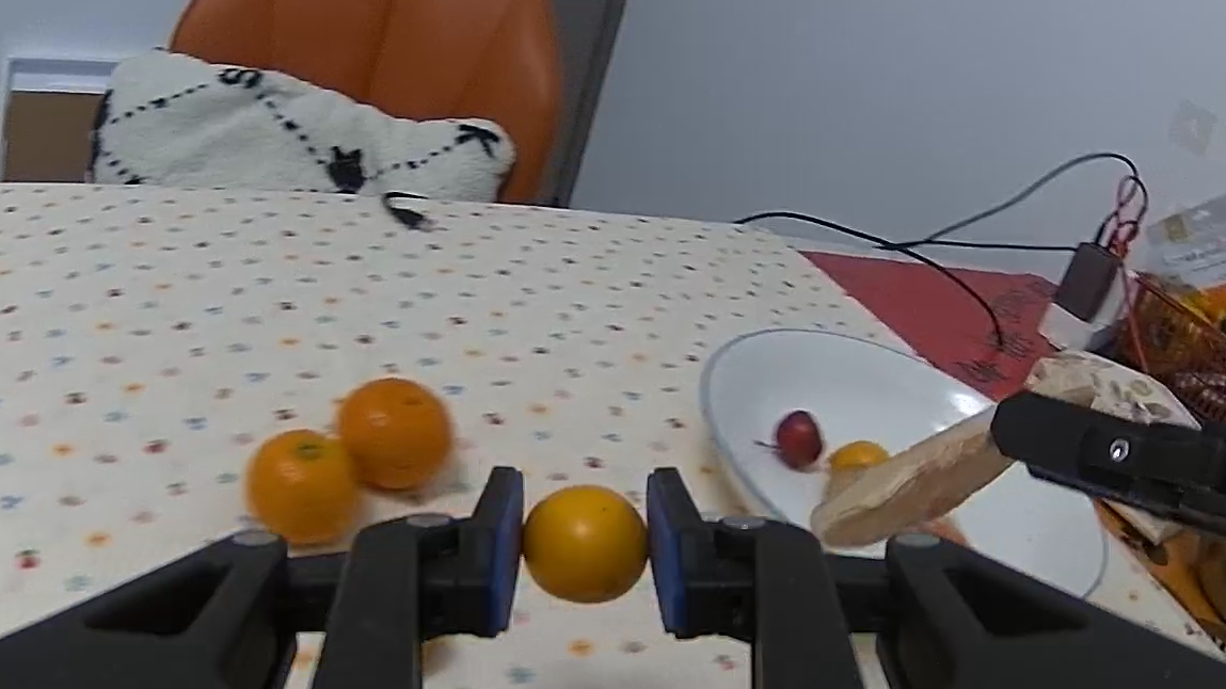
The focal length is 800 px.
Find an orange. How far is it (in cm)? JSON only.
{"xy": [584, 543], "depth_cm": 13.2}
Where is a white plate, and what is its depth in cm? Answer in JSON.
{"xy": [855, 370], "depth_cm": 41.5}
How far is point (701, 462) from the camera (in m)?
0.355
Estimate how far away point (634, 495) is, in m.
0.322
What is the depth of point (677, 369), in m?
0.427
